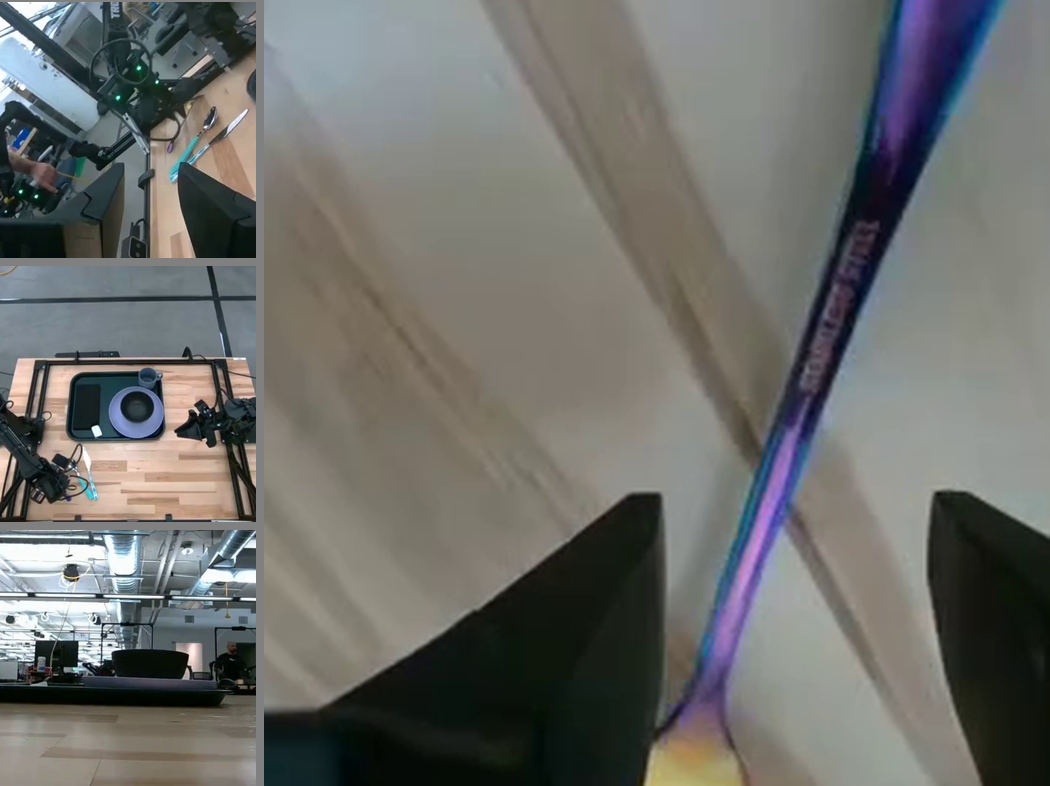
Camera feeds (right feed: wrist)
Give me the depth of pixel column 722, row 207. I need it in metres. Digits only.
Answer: 0.119
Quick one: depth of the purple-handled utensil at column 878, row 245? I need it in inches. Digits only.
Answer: 4.7
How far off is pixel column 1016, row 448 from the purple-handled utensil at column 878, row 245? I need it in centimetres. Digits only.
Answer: 3.9
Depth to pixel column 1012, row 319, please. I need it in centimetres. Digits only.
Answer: 12.7
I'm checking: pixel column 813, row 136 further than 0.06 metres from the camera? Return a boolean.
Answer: True
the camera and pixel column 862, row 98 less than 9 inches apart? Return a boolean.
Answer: True
